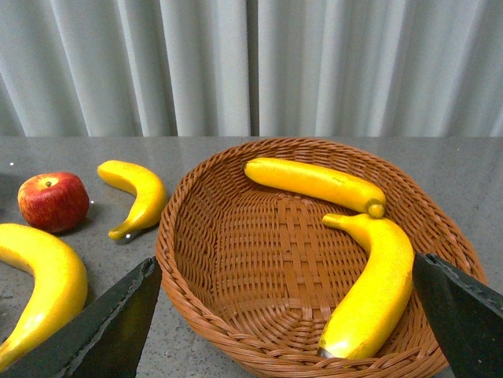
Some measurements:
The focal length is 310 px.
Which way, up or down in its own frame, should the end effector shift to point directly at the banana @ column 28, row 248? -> It's down.
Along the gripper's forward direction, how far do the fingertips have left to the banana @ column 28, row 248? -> 155 mm ahead.
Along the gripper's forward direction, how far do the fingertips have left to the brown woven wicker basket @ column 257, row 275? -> 141 mm ahead.
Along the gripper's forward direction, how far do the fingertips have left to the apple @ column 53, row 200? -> 219 mm ahead.
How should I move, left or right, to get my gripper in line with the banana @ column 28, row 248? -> From what I can see, left.
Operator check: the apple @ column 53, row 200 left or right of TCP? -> Left, that's it.
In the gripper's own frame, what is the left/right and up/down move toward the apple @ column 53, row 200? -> Shift 231 mm left and 111 mm down.
